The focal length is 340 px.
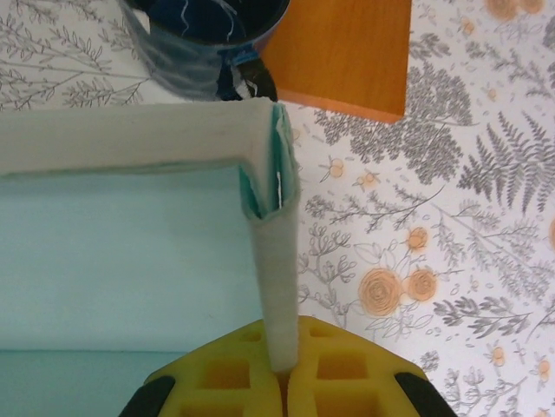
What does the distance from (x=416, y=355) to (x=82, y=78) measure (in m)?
0.326

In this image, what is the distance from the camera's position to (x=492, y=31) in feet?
1.060

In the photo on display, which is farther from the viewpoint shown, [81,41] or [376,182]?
[376,182]

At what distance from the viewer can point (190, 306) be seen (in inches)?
4.89

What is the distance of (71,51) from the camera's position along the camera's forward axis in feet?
0.718

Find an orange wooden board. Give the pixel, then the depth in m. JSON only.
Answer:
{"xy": [347, 52], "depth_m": 0.257}

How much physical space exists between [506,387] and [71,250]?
369 millimetres

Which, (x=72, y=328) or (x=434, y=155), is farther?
(x=434, y=155)

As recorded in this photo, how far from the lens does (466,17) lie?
12.41 inches

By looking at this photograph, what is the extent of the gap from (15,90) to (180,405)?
238mm

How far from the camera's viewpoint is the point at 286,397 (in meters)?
0.061

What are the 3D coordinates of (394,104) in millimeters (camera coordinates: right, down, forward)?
(90, -82, 266)

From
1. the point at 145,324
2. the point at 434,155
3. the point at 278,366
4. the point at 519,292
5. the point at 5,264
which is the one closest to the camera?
the point at 278,366

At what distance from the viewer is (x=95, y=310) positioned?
0.409 feet

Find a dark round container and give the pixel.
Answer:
(204, 36)

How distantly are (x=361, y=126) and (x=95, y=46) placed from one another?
20.1 centimetres

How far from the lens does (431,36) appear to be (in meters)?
0.302

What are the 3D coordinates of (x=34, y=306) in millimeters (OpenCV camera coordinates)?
(-90, 36, 123)

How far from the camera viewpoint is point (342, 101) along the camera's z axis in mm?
255
